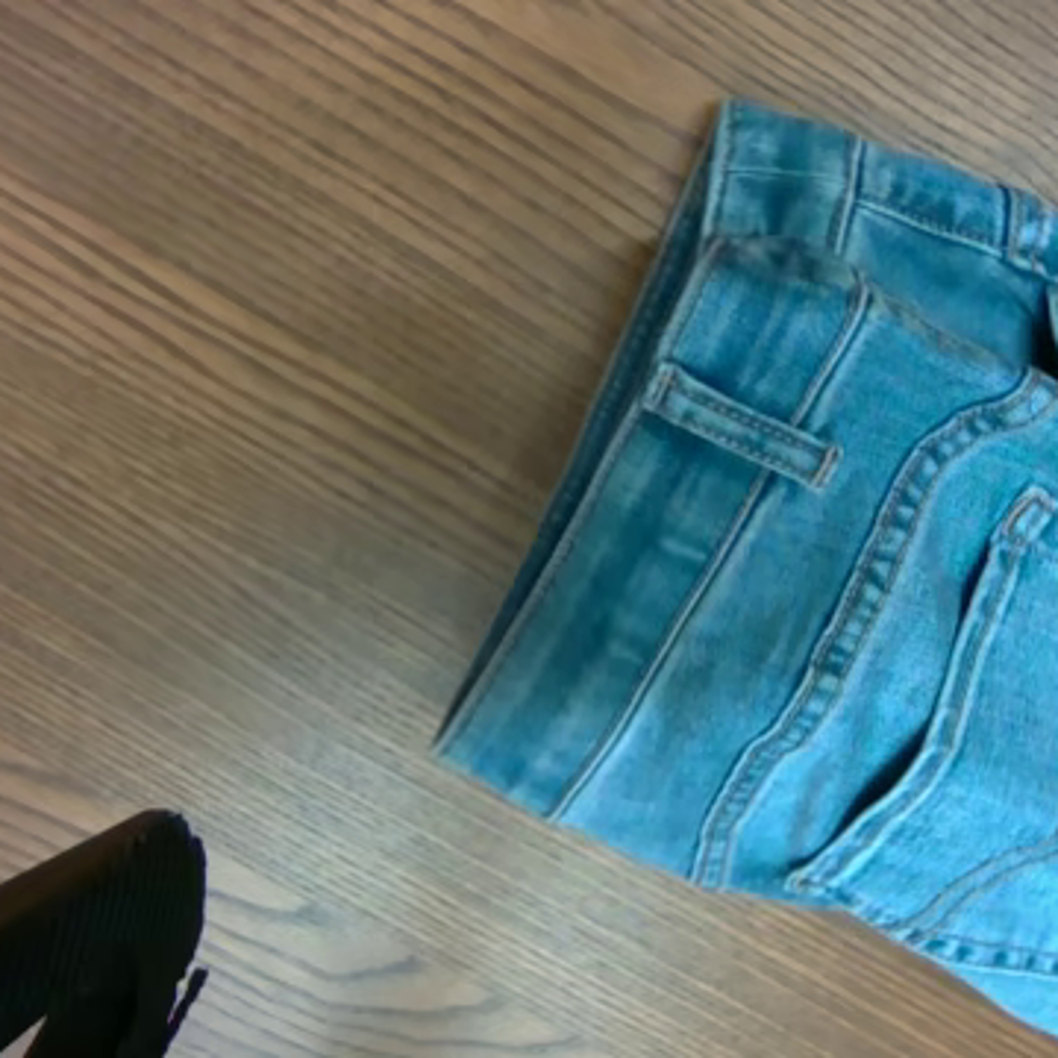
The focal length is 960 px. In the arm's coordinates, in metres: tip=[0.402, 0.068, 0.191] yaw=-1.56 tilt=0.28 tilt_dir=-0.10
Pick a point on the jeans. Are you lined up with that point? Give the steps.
Jeans: at (950, 530)
Where the gripper would land: (637, 526)
Error right in the image ~ 0.094 m
Error up in the image ~ -0.001 m
Image right, in the arm's axes = (cos(yaw), sin(yaw)) = (cos(-1.56), sin(-1.56)) = (0.011, -1.000)
Image up, in the arm's axes = (-sin(yaw), cos(yaw)) = (1.000, 0.011)
Move = error right * image right + error up * image up = 0.094 * (0.011, -1.000) + (-0.001) * (1.000, 0.011) = (0.000, -0.094) m
Goal = tip + move = (0.402, 0.068) + (0.000, -0.094) = (0.402, -0.026) m
Length of the move = sqrt(0.000**2 + (-0.094)**2) = 0.094 m
Lined up (within 0.02 m)? 0.094 >= 0.02, so no
